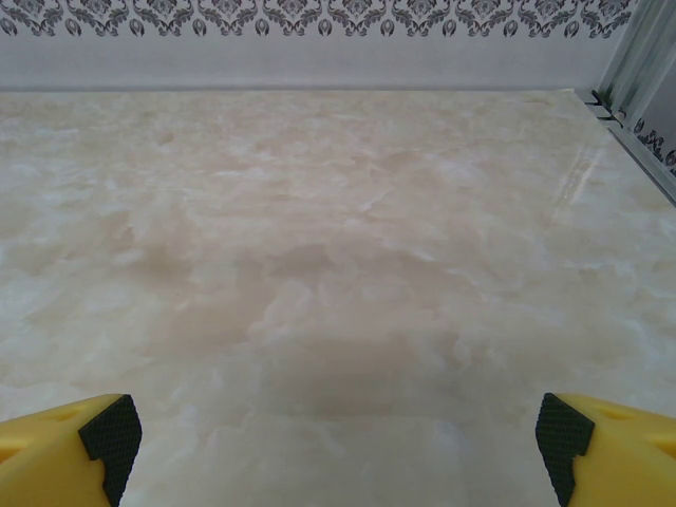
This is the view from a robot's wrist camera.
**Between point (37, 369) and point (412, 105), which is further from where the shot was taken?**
point (412, 105)

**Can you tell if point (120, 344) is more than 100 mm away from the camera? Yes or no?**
yes

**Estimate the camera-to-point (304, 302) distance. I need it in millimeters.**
226 mm

